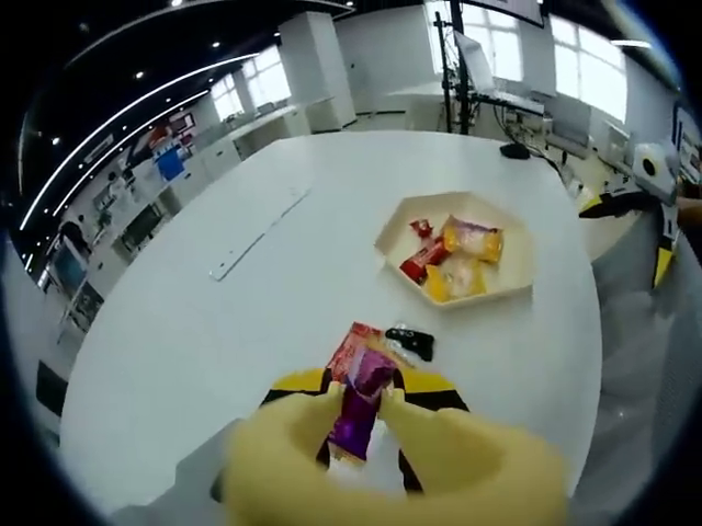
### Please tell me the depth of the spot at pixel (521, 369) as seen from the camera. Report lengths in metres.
0.17m

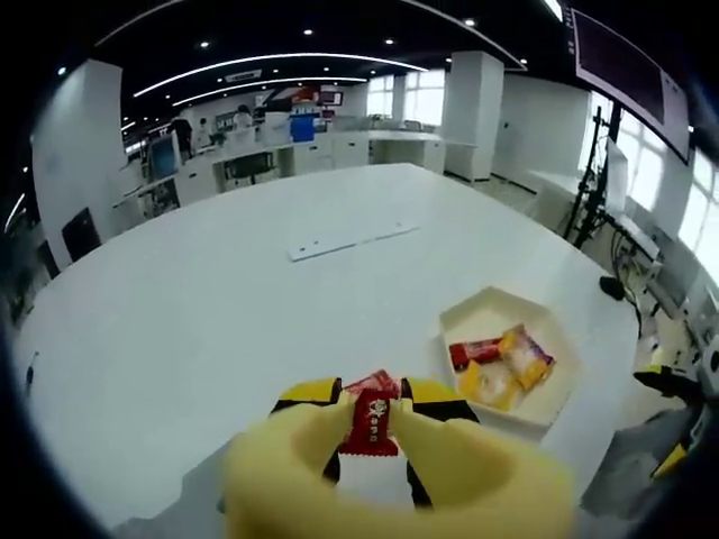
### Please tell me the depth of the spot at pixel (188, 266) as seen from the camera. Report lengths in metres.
0.40m

